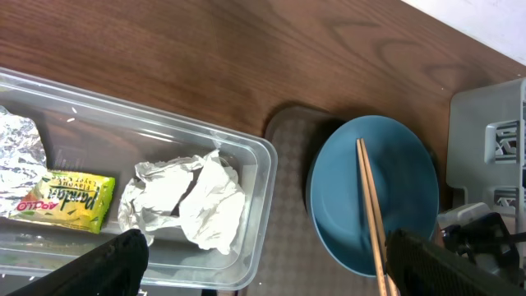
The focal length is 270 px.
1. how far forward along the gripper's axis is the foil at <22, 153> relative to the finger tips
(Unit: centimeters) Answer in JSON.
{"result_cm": 15.0}
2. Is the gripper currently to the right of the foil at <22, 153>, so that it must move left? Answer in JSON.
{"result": true}
